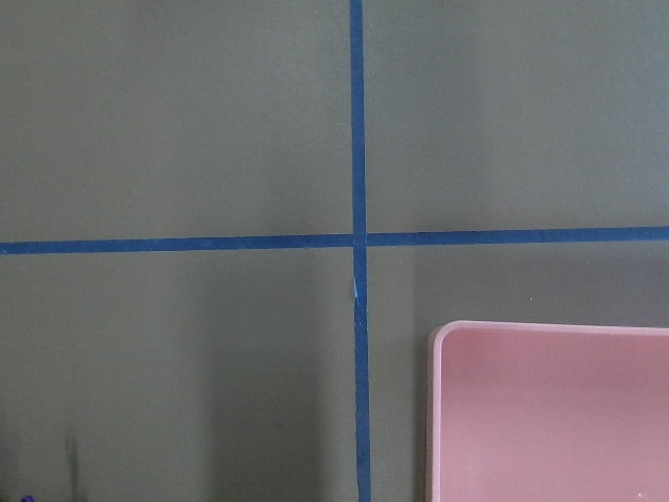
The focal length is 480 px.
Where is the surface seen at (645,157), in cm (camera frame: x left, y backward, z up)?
(-23.5, -36.5, 7.0)

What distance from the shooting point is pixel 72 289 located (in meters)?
0.387

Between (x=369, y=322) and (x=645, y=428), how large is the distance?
21.0cm

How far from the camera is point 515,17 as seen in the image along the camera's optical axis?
38.1cm

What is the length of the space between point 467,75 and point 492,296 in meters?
0.173

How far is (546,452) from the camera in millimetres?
347

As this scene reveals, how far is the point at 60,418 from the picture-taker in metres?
0.379

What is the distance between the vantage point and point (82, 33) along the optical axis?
0.404 meters

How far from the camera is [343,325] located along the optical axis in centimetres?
37.0

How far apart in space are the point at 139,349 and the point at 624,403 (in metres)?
0.364

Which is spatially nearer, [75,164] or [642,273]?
[642,273]

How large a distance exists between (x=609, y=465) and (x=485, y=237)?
0.604 ft

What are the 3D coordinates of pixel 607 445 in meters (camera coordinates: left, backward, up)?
(-0.195, -0.345, -0.140)

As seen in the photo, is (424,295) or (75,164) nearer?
(424,295)

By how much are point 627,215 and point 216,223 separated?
1.032 ft

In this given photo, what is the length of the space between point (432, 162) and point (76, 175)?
11.30 inches

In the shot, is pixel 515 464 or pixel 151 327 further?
pixel 151 327

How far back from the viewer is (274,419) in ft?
1.207

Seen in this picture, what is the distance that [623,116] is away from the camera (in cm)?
36.9

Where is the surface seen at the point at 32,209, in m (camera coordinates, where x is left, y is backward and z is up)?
(0.248, -0.395, 0.033)

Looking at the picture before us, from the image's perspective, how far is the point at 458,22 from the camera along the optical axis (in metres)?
0.383
